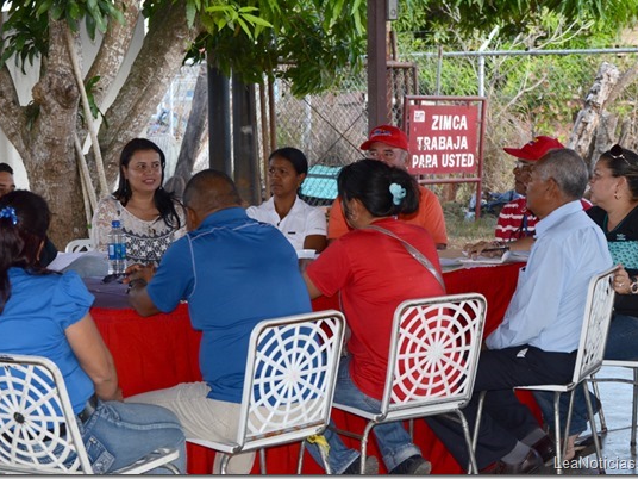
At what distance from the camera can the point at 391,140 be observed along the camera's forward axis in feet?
18.0

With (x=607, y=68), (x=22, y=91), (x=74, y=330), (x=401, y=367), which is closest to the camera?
(x=74, y=330)

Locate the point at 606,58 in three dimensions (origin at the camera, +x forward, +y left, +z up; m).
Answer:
(13.22, -3.57, 2.24)

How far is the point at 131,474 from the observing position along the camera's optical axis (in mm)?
3101

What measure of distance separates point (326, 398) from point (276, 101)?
777 cm

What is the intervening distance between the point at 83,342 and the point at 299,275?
2.70ft

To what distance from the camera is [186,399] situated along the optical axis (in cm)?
345

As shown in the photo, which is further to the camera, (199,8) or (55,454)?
(199,8)

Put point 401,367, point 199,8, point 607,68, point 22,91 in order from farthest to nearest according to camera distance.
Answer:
point 607,68, point 22,91, point 199,8, point 401,367

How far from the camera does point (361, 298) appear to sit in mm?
3722

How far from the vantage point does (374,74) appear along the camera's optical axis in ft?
20.0

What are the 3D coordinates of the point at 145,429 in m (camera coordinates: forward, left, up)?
(3.14, 0.51, -0.56)

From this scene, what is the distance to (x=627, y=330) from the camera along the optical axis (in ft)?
14.8

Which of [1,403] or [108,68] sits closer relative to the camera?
[1,403]

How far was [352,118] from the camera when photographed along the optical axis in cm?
1045

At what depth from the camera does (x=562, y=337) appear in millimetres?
3998

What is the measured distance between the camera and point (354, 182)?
3736 mm

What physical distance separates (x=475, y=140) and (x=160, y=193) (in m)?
5.65

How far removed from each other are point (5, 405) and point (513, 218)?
343 centimetres

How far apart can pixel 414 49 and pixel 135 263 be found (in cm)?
1009

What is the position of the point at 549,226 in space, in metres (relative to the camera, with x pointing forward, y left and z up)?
(4.12, -0.89, 0.05)

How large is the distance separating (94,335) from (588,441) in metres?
2.79

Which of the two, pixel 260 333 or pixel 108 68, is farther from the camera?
pixel 108 68
